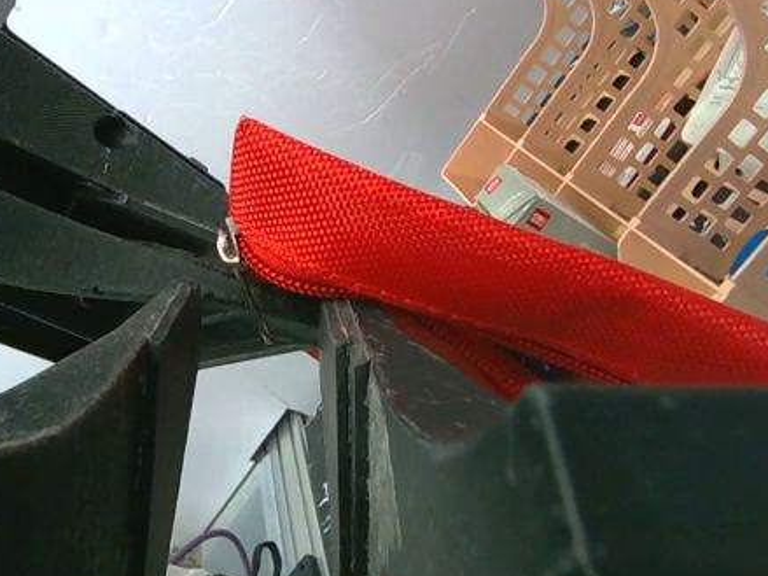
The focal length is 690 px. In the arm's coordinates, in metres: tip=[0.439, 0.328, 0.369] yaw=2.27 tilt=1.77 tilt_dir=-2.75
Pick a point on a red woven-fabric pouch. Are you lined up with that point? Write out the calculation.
Red woven-fabric pouch: at (476, 286)
Spot straight below the gripper: (266, 291)
Error right in the image ≈ 0.035 m
Error up in the image ≈ -0.023 m
Image right, in the arm's axes = (cos(yaw), sin(yaw)) = (cos(2.27), sin(2.27)) = (-0.644, 0.765)
Image up, in the arm's axes = (-sin(yaw), cos(yaw)) = (-0.765, -0.644)
Move = error right × image right + error up × image up = 0.035 × (-0.644, 0.765) + (-0.023) × (-0.765, -0.644) = (-0.005, 0.042) m
New position = tip + move = (0.439, 0.328) + (-0.005, 0.042) = (0.434, 0.370) m
Length of the move = √((-0.005)² + 0.042²) = 0.042 m
Lined up (within 0.02 m)? 0.042 ≥ 0.02, so no
